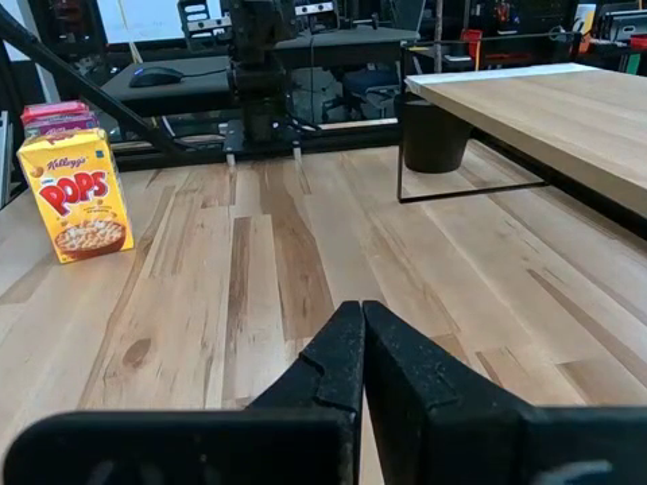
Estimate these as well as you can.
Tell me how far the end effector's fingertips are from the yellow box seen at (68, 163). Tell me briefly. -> Estimated at 40.3 centimetres.
